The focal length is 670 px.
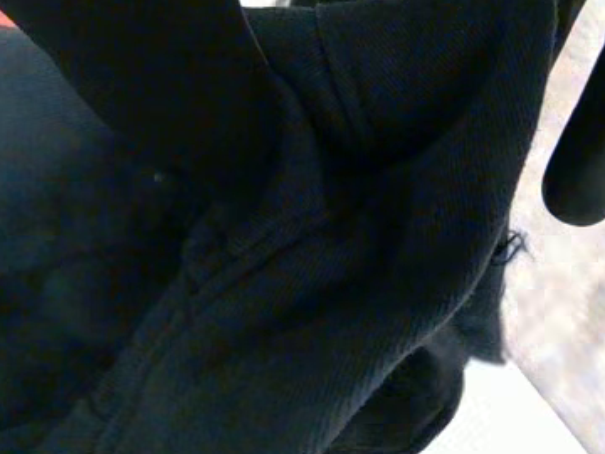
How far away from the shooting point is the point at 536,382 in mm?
639

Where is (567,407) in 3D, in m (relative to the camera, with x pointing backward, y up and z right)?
(-0.616, -0.174, 0.253)

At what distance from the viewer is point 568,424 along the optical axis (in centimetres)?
61.3

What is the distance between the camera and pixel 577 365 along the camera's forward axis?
0.610 meters

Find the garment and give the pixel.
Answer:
(96, 362)

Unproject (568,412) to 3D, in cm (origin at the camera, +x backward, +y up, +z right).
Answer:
(-61.5, -17.8, 25.5)

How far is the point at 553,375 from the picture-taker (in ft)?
2.056

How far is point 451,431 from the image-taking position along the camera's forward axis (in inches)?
19.76

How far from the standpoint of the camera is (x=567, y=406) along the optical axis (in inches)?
24.24

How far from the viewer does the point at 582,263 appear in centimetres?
61.1

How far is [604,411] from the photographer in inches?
23.26
